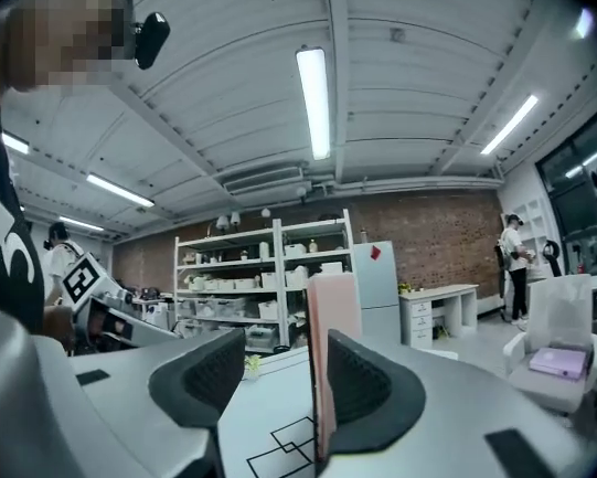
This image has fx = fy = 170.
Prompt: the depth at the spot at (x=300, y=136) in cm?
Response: 213cm

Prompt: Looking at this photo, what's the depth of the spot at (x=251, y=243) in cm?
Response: 293cm

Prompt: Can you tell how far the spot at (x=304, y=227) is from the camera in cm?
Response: 243cm

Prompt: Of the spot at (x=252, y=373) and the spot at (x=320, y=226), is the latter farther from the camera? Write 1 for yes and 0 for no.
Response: 1

